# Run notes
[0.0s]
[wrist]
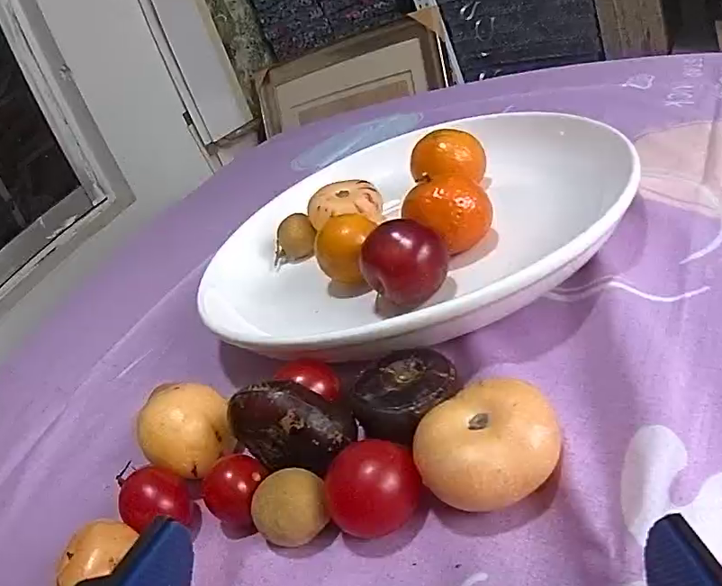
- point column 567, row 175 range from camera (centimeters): 31
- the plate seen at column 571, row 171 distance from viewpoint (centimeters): 31
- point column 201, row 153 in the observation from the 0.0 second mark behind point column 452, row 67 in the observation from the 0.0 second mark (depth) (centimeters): 26
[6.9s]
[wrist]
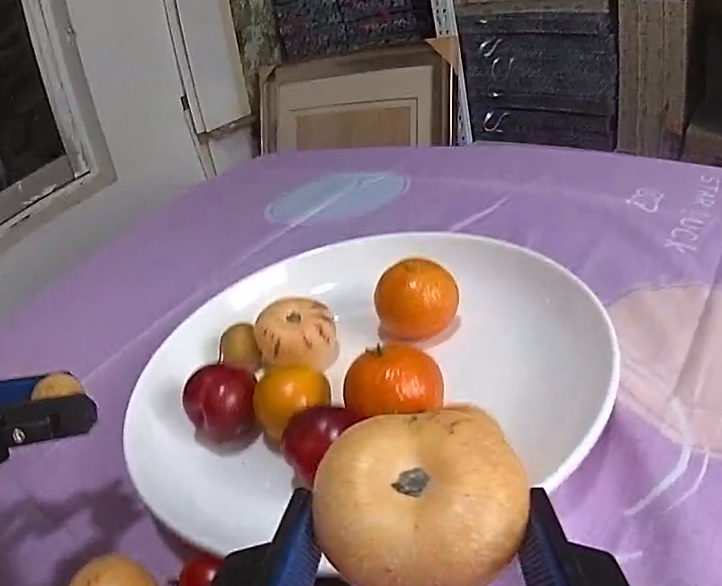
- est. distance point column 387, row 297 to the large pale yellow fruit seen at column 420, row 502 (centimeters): 21
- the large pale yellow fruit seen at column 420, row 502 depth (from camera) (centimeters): 10
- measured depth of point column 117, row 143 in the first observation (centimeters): 144
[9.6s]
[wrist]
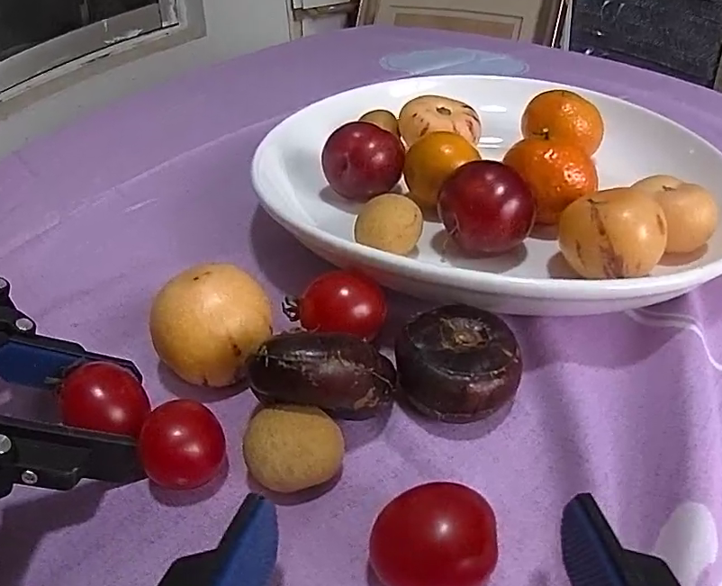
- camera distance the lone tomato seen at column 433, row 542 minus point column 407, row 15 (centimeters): -135
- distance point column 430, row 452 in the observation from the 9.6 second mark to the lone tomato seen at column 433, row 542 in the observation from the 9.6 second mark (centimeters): 5
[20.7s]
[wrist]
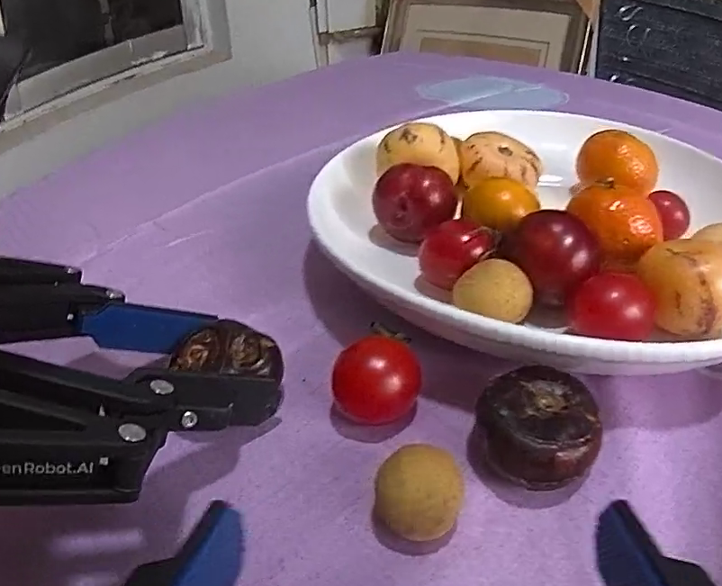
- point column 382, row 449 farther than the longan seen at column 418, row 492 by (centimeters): 4
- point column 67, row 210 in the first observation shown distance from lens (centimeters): 142
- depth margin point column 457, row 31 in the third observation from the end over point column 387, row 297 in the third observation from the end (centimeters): 99
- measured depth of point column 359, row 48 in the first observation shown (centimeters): 144
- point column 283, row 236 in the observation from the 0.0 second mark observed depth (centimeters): 36
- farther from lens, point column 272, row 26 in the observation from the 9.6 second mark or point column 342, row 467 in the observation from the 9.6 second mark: point column 272, row 26 in the observation from the 9.6 second mark
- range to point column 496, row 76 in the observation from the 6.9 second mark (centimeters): 131
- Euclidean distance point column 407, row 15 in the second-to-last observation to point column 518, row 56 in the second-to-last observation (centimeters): 101
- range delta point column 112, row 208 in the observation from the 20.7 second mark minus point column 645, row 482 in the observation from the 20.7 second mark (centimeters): 24
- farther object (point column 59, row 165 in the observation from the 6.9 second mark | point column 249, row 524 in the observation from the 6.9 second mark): point column 59, row 165 in the observation from the 6.9 second mark
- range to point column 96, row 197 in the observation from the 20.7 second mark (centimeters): 42
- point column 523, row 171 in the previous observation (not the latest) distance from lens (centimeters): 23
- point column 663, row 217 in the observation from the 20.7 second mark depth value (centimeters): 25
